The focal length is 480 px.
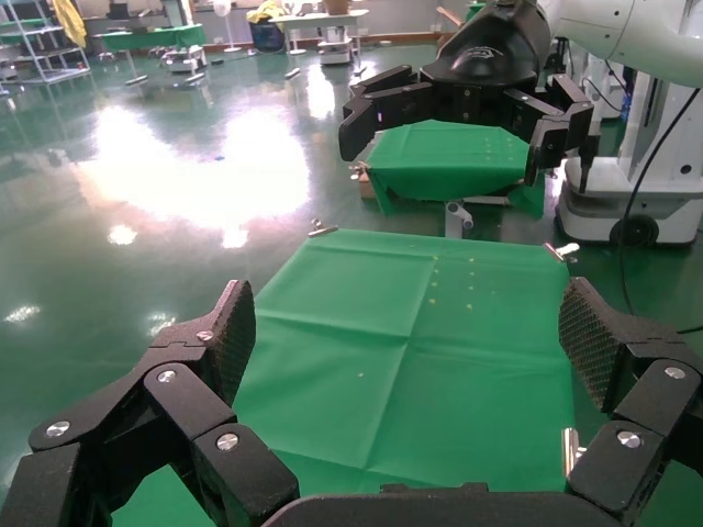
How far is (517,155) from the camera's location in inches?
64.44

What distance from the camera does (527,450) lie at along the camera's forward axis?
642mm

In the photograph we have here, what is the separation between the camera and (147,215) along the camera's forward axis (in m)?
2.939

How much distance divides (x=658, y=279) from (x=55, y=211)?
3.339 m

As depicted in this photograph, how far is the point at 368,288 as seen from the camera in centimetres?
97.6

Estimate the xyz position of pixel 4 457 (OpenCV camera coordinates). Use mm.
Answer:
(-1102, 619, 1560)

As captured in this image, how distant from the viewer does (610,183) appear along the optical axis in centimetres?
216.0

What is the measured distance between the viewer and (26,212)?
3037mm

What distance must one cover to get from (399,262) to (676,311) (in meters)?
1.432

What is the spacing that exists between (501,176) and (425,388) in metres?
1.011

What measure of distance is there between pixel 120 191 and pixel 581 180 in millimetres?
2799

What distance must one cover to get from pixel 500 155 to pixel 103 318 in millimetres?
1787

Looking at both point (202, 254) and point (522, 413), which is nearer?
point (522, 413)

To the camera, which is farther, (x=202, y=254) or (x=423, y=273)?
(x=202, y=254)

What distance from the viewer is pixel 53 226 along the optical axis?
112.64 inches

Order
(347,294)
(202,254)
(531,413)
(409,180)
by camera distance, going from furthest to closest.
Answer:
(202,254)
(409,180)
(347,294)
(531,413)

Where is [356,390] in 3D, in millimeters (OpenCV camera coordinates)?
(9, 199, 748)

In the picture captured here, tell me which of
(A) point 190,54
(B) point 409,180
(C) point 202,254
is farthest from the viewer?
(A) point 190,54

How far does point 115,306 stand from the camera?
220.4 cm

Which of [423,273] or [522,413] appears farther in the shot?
[423,273]

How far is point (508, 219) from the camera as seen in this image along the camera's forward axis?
2.535 metres

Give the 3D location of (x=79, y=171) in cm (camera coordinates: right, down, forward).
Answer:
(-195.6, -66.1, 353.8)

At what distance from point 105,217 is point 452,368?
2.729 m
